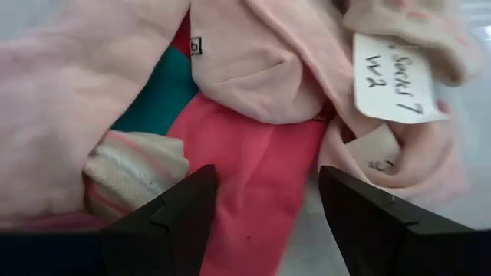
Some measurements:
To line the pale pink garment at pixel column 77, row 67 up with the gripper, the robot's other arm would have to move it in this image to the right.
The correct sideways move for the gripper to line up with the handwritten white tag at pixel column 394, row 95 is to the right.
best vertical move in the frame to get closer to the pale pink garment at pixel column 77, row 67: up
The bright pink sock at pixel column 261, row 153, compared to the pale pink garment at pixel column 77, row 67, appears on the right side in the image.
